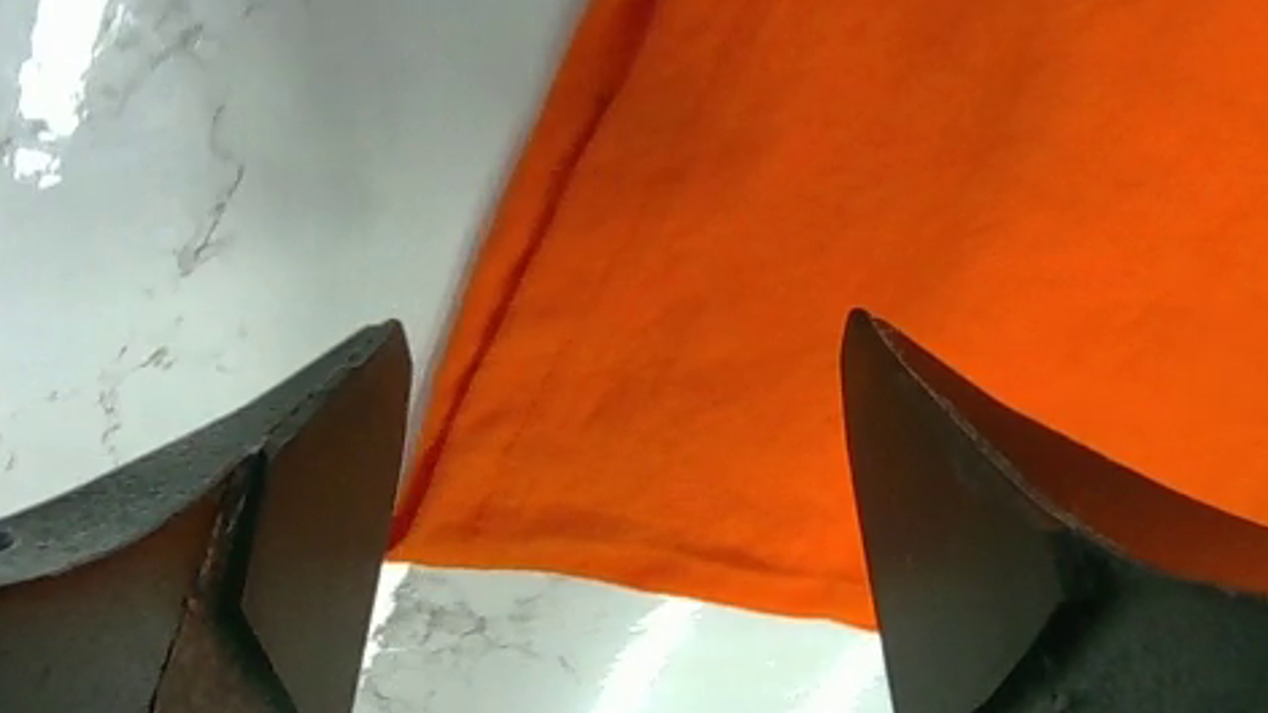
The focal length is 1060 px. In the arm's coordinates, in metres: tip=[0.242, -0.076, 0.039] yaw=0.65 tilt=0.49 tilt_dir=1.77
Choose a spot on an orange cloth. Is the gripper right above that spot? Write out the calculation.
Orange cloth: at (1031, 22)
Going straight down, the gripper lands at: (580, 256)
Gap right in the image ~ 0.077 m
Gap up in the image ~ 0.035 m
Image right, in the arm's axes = (cos(yaw), sin(yaw)) = (cos(0.65), sin(0.65)) = (0.796, 0.605)
Image up, in the arm's axes = (-sin(yaw), cos(yaw)) = (-0.605, 0.796)
Move = gap right * image right + gap up * image up = 0.077 * (0.796, 0.605) + 0.035 * (-0.605, 0.796) = (0.040, 0.074) m
Target = tip + move = (0.242, -0.076) + (0.040, 0.074) = (0.282, -0.002) m
Length of the move = sqrt(0.040**2 + 0.074**2) = 0.084 m
Lined up (within 0.02 m)? 0.084 >= 0.02, so no
